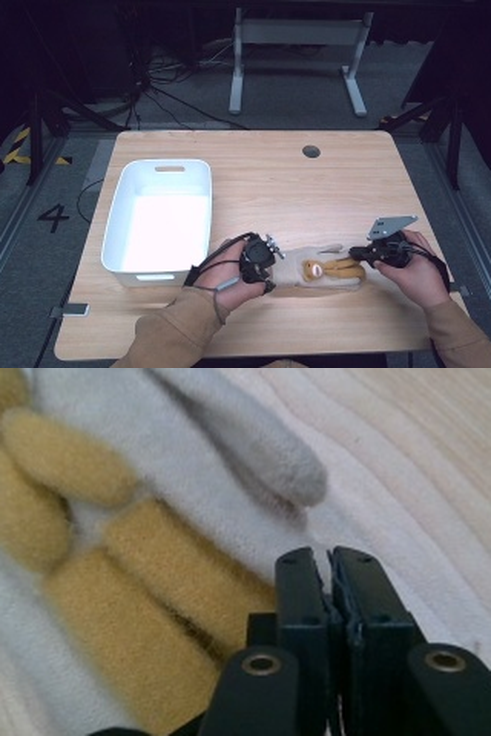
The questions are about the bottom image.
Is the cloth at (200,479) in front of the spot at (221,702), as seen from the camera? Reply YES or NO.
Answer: NO.
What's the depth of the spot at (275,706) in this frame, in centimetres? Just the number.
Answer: 6.0
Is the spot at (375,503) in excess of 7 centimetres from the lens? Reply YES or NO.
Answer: YES.
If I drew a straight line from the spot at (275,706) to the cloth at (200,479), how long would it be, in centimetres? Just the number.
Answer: 6.7
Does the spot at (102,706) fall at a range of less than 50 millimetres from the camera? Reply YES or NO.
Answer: NO.
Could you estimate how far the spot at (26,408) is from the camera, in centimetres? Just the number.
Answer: 13.9
